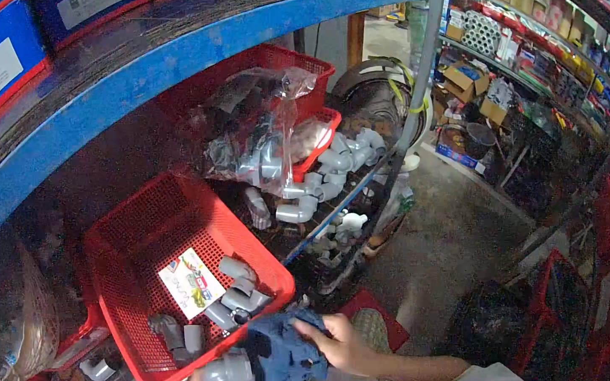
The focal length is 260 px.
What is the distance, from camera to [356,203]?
867 millimetres

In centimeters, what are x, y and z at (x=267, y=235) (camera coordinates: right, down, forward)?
(-7.2, 8.9, 49.8)

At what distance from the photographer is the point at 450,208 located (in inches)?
66.02

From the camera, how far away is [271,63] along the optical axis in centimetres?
51.5

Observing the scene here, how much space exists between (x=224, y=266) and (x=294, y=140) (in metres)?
0.30

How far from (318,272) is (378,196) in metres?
0.31

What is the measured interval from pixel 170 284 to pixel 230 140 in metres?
0.30

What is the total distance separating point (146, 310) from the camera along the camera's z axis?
14.96 inches

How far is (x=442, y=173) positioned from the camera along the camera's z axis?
184.0 centimetres

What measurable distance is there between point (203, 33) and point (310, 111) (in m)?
0.46

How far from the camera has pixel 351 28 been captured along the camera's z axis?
8.205 feet

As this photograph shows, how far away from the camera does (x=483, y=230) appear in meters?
1.54

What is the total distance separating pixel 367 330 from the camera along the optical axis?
62.7 centimetres

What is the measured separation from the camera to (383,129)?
2.237 feet

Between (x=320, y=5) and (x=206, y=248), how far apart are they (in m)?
0.45

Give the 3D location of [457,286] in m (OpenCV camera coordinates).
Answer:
(0.920, 0.562, 1.270)

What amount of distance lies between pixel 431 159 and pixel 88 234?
6.969 ft

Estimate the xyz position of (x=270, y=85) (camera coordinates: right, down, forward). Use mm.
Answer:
(-54, -174, 403)
